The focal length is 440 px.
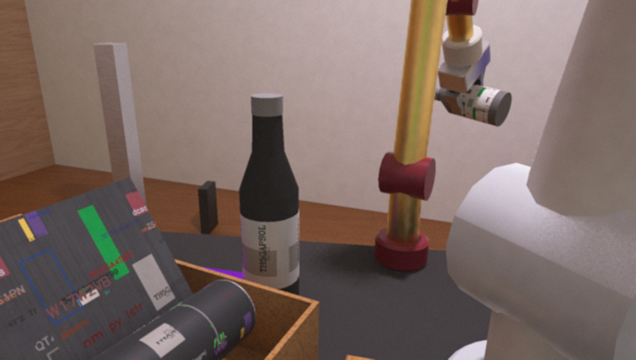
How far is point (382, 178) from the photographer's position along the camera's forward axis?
537mm

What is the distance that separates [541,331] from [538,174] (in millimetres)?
94

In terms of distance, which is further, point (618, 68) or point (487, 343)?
point (487, 343)

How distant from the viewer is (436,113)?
8.468 feet

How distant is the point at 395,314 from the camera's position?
0.474 metres

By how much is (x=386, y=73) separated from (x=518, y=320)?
2.457m

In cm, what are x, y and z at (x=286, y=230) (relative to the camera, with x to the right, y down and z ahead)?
(-3.1, 5.0, 42.9)

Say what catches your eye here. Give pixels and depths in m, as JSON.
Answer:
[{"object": "bottle", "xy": [269, 202], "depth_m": 0.413}]

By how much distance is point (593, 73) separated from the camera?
0.816 ft

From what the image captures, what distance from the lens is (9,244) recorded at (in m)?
0.271

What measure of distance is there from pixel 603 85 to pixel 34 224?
1.169ft

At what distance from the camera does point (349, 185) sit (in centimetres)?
291.2

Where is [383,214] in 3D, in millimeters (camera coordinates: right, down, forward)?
(427, 227, 2848)

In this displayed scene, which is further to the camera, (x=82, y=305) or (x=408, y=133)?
(x=408, y=133)

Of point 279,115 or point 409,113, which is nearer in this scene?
point 279,115

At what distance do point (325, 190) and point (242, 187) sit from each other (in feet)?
8.405

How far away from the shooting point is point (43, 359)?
0.864 feet

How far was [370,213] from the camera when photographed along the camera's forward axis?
286.9 cm
